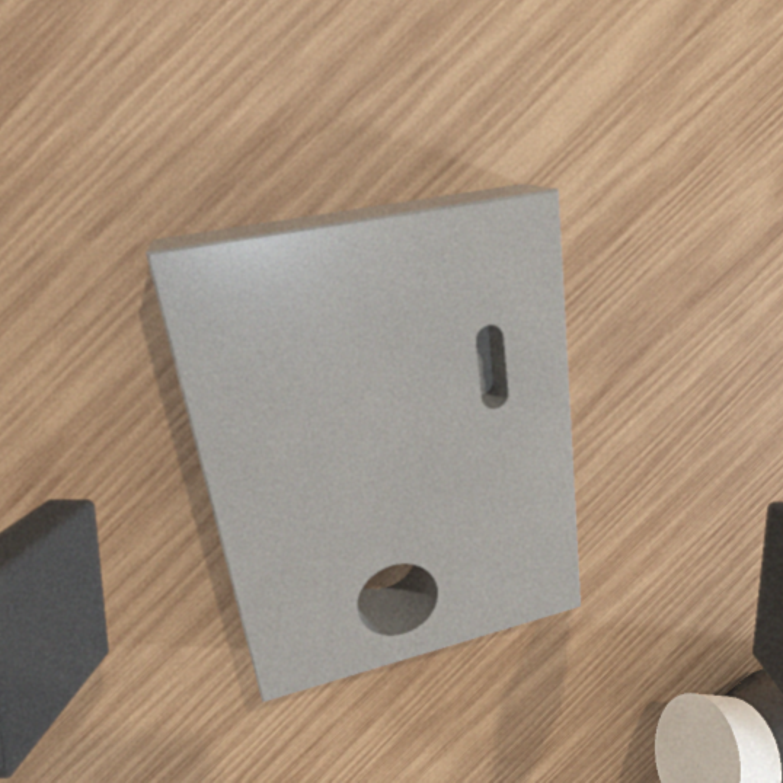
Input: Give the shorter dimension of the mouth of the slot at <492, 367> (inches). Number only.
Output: 0.2
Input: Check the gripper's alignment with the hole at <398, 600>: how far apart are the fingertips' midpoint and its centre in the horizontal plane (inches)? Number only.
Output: 1.0
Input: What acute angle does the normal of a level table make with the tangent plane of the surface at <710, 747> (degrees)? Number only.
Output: 0
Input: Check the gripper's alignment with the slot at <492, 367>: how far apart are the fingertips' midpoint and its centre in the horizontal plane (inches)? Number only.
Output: 1.3
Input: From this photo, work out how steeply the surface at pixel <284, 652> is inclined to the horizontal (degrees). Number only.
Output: 0
